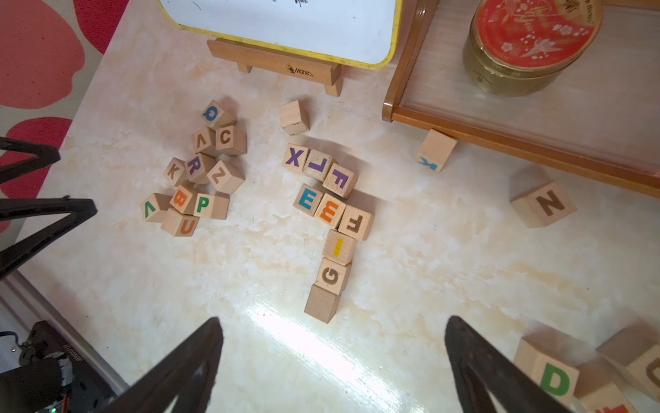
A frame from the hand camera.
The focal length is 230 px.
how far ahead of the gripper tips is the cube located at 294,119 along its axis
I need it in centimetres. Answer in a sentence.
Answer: For the fingertips to be even with the cube located at 294,119, the arm must advance 24.7 centimeters.
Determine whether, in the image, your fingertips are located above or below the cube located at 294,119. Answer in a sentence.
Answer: In the image, the fingertips are below the cube located at 294,119.
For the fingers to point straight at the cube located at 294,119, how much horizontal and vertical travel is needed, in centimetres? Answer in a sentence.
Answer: The gripper is lined up with the cube located at 294,119 once it moves 4.9 centimeters left and 4.2 centimeters up.
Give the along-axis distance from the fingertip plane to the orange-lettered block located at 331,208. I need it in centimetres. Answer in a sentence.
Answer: Projected onto the approach axis, the distance from the fingertips to the orange-lettered block located at 331,208 comes to 16.9 centimeters.
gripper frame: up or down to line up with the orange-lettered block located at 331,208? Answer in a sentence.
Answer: For pointing at the orange-lettered block located at 331,208, the required vertical shift in the gripper frame is down.
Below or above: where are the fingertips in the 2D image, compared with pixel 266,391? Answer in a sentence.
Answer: The fingertips appear above pixel 266,391 in the 2D image.
